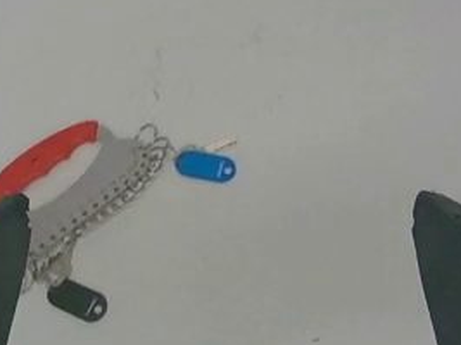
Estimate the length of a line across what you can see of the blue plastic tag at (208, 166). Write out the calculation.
Real size: about 4.8 cm
Opposite edges: (177, 160), (236, 172)
Size in the image = sqrt((236 - 177)^2 + (172 - 160)^2) = 60 px
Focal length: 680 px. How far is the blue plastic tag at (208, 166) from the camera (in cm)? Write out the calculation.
Distance = focal length * real size / size in the image = 680 * 4.8 / 60 = 54.4 cm
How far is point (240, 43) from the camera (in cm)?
58.4
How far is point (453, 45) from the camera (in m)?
0.545
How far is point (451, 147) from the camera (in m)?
0.501
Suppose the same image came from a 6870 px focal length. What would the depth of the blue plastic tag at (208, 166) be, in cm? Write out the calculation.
Distance = focal length * real size / size in the image = 6870 * 4.8 / 60 = 549.6 cm
